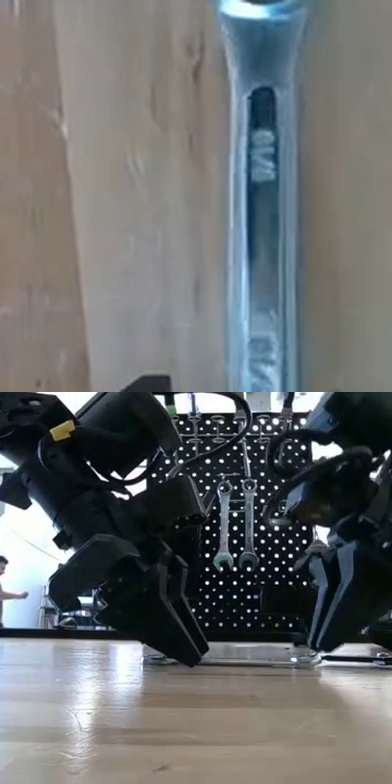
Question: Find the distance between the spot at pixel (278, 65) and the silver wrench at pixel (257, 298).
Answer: 43 mm

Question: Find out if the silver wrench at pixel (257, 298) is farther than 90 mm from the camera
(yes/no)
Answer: yes

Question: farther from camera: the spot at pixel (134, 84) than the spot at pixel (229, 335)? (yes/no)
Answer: yes

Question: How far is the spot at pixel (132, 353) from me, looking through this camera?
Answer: 120 mm

